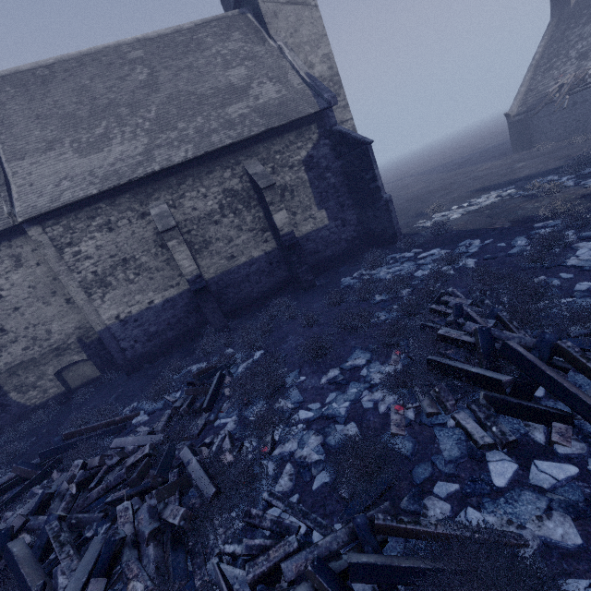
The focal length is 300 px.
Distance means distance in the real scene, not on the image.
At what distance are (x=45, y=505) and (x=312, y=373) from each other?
599cm

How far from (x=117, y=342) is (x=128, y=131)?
342 inches

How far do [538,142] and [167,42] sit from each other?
26.8m

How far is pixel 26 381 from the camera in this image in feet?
39.4

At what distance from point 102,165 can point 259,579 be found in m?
13.5

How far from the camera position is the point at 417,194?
25.8 meters

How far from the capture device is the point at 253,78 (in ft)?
44.8

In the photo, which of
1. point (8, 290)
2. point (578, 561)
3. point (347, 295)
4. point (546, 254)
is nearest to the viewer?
point (578, 561)

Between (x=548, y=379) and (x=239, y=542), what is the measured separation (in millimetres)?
4721

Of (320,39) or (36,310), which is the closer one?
(36,310)

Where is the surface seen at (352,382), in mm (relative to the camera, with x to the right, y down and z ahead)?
(1197, 1839, 6227)

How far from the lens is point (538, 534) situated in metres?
2.93

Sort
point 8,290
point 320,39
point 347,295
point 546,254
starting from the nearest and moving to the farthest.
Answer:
point 546,254, point 347,295, point 8,290, point 320,39

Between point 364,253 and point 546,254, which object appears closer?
point 546,254

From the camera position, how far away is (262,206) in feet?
43.2

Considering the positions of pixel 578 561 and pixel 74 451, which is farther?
pixel 74 451

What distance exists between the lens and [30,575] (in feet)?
14.7

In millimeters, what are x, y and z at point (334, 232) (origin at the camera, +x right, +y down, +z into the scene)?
(1950, -3142, 14680)

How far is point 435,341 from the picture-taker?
5820 millimetres

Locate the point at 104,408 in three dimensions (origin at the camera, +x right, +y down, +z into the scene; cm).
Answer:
(-676, 401, 1047)

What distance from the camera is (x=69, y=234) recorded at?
438 inches

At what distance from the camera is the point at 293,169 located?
13.5m

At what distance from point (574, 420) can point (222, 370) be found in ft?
25.1
